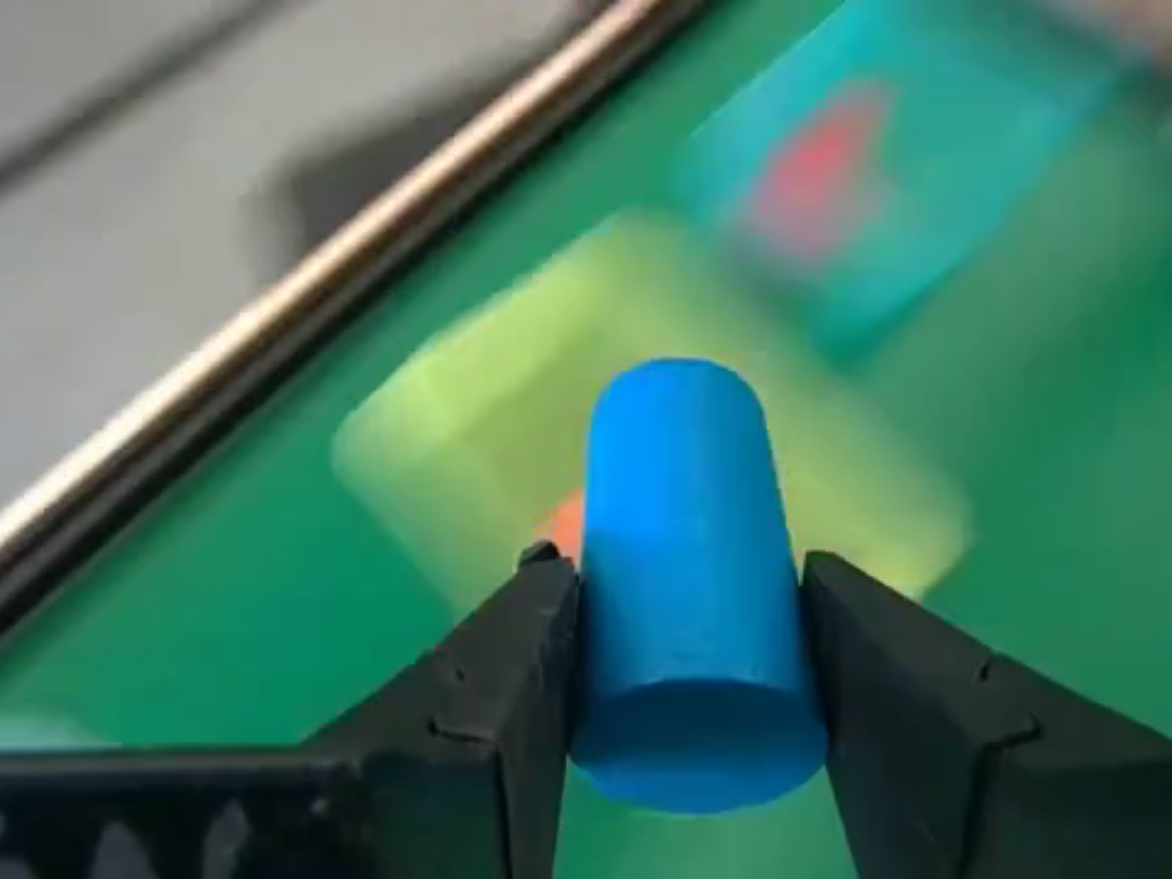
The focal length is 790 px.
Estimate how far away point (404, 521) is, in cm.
34.2
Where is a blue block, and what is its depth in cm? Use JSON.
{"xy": [680, 579], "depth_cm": 9.2}
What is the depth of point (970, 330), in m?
0.419
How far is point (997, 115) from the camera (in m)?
0.438
